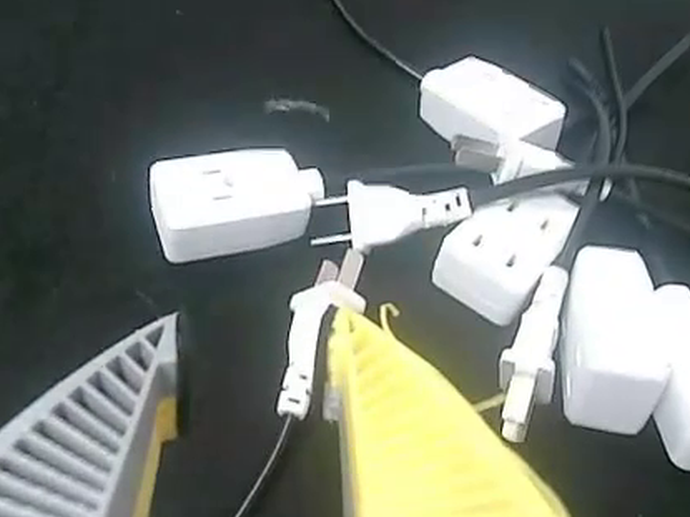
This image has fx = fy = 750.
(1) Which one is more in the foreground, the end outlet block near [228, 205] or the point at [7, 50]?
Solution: the end outlet block near [228, 205]
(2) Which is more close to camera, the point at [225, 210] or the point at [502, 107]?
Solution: the point at [225, 210]
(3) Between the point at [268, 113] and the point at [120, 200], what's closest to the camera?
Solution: the point at [120, 200]
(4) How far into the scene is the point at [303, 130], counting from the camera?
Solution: 30.8 cm
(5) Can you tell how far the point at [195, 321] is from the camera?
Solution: 23.7 cm
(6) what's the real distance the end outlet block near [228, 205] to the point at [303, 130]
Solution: 8.5 cm
